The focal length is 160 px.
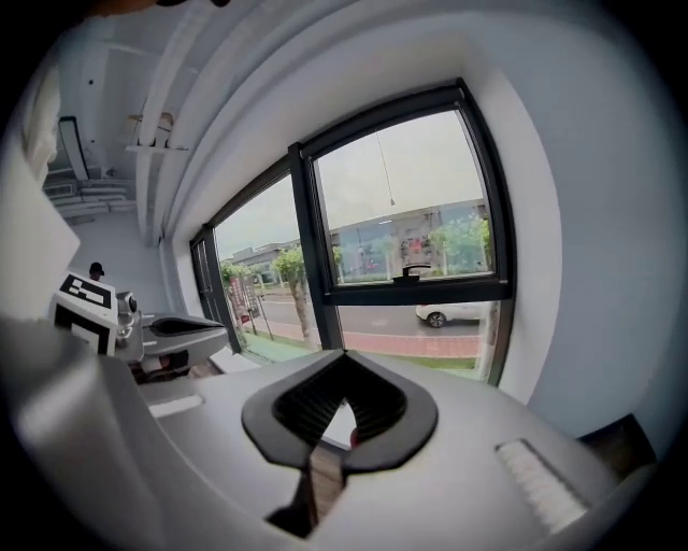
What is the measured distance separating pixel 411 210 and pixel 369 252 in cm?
26.7

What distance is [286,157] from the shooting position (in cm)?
85.1

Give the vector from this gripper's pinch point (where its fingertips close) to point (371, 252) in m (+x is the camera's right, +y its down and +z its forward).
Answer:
(0.123, -0.127, 0.654)

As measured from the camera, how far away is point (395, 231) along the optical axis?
693 millimetres

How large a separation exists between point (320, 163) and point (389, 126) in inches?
15.70

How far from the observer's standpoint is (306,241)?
813mm

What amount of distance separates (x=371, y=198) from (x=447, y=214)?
0.34 meters

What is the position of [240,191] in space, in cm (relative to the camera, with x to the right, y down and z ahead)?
(-87.7, -63.3, 112.7)

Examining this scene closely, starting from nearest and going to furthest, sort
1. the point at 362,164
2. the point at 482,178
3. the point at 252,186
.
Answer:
1. the point at 482,178
2. the point at 362,164
3. the point at 252,186

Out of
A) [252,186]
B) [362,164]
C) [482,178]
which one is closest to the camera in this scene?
[482,178]

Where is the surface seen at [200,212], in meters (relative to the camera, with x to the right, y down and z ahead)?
(-1.455, -0.550, 1.247)

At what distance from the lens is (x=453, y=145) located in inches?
19.99

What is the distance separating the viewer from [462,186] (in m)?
0.53

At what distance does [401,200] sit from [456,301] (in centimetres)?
47.6

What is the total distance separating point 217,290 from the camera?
1.64 metres

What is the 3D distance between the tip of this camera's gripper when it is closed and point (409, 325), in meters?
0.81

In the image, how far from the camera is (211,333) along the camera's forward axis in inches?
6.73

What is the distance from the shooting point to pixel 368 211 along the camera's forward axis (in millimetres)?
730

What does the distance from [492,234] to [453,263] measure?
0.637ft

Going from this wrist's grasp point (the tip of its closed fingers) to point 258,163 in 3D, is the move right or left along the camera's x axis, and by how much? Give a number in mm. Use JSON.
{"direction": "left", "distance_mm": 553}

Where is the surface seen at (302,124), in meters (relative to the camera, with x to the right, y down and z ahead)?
(-0.217, -0.706, 0.631)

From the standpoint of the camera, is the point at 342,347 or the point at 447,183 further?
the point at 342,347

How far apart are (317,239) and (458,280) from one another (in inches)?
26.20

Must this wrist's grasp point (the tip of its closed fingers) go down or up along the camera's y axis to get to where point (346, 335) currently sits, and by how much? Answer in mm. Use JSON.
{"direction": "down", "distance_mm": 371}

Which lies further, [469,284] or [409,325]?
[409,325]

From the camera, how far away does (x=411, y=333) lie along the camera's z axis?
80.6cm
